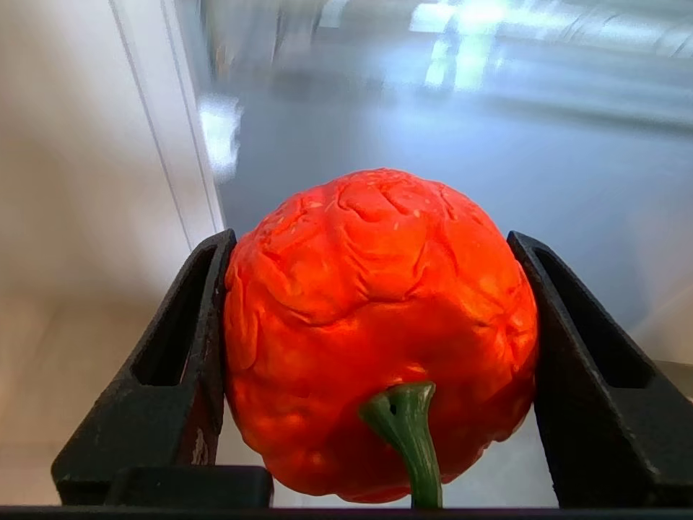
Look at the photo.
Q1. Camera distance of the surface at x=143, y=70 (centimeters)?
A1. 51

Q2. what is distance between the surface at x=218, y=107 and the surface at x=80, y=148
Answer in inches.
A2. 8

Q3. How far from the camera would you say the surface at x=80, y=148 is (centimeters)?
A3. 61

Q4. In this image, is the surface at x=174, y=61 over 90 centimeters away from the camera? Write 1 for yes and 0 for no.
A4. 0

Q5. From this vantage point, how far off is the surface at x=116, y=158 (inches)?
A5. 25

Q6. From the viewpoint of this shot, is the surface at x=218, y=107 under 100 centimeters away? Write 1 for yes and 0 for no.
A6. 1

